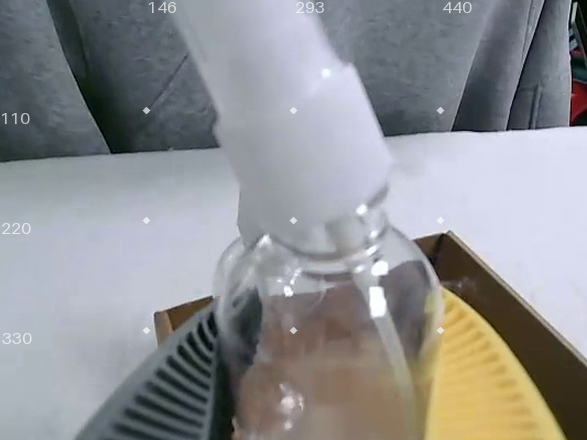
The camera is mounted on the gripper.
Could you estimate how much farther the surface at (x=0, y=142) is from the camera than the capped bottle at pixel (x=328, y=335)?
32.3 cm
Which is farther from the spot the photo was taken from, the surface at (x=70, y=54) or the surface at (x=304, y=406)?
The surface at (x=70, y=54)
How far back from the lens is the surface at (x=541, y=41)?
40.6 cm
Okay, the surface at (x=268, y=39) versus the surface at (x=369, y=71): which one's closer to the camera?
The surface at (x=268, y=39)
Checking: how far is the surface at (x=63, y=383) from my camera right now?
25.5 cm
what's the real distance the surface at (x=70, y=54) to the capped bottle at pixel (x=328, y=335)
35.1 cm
